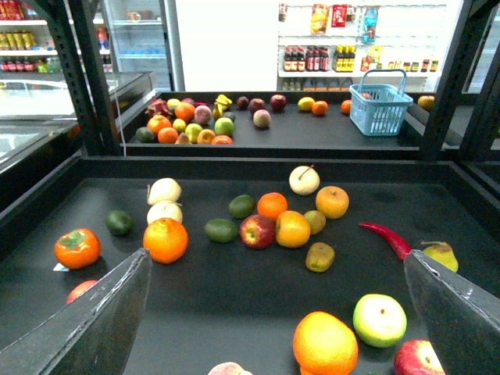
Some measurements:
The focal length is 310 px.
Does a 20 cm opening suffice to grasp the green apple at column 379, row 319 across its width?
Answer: Yes.
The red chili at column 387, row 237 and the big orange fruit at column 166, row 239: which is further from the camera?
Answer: The red chili.
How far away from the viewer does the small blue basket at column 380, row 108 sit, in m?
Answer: 1.406 m.
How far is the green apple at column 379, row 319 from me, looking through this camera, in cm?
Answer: 51.2 cm.
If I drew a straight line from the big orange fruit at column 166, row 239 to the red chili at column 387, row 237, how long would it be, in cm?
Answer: 53.0 cm.
